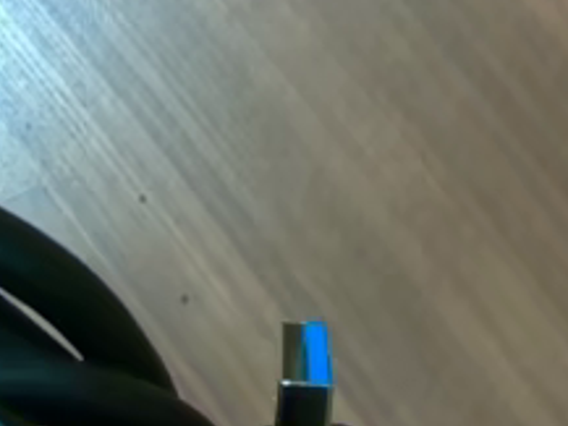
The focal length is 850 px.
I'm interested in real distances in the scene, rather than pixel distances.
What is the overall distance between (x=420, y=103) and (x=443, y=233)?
6.0 centimetres

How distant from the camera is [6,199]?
328 mm

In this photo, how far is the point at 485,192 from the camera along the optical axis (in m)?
0.37

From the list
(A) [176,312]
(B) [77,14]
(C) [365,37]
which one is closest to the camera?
(A) [176,312]

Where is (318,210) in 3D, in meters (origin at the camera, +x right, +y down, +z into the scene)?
(0.014, -0.002, 0.354)

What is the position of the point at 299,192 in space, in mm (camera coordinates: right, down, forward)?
(6, -9, 354)

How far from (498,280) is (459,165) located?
0.171 ft

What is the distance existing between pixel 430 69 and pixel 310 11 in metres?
0.06

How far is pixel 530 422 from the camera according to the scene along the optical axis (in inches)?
13.58

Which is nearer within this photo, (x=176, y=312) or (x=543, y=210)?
(x=176, y=312)

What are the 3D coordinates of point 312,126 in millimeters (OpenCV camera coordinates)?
(12, -38, 365)

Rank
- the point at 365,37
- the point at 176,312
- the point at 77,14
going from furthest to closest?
the point at 365,37
the point at 77,14
the point at 176,312

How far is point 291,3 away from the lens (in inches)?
15.03

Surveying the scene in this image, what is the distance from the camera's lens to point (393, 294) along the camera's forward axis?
350 millimetres

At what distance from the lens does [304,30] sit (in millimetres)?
379

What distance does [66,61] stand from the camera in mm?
351

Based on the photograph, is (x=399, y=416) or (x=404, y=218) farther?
(x=404, y=218)

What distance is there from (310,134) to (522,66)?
0.11 metres

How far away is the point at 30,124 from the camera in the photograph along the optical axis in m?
0.34

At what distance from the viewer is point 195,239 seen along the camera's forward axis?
33.9cm

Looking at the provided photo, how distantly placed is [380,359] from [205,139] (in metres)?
0.11

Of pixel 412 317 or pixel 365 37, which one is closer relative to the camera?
pixel 412 317

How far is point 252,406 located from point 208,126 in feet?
0.38
